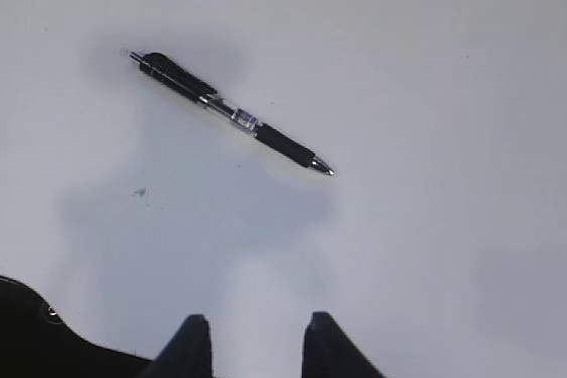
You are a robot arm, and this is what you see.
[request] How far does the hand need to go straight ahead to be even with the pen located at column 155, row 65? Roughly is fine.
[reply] 22 centimetres
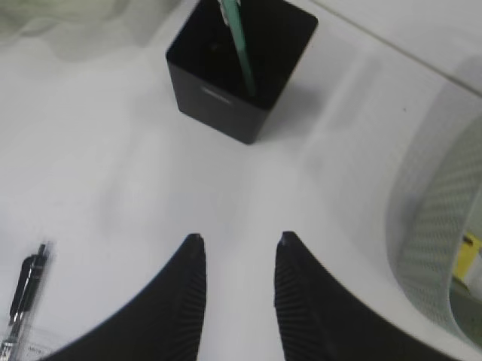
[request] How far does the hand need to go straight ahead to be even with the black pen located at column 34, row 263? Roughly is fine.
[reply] 13 centimetres
